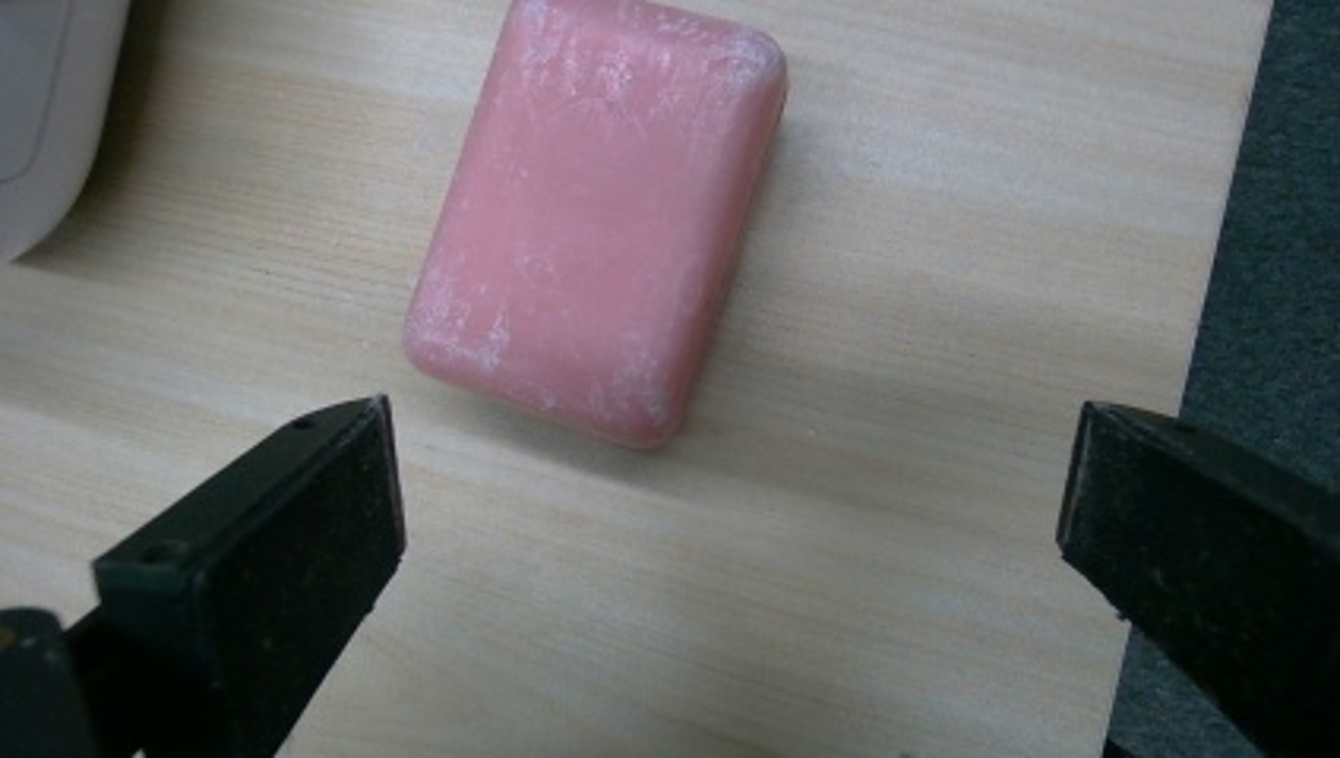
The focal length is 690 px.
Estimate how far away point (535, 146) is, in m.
0.122
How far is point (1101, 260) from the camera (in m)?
0.135
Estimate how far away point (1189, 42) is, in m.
0.134
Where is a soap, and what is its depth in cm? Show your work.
Pixel: (602, 216)
Opposite edges: (458, 160), (734, 252)
Span in pixels = sqrt((734 - 458)^2 + (252 - 160)^2) = 291 px
Actual span: about 5.3 cm
Distance from the camera = focal length * actual span / span in pixels = 690 * 5.3 / 291 = 12.6 cm
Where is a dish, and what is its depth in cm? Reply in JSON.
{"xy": [48, 108], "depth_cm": 13.2}
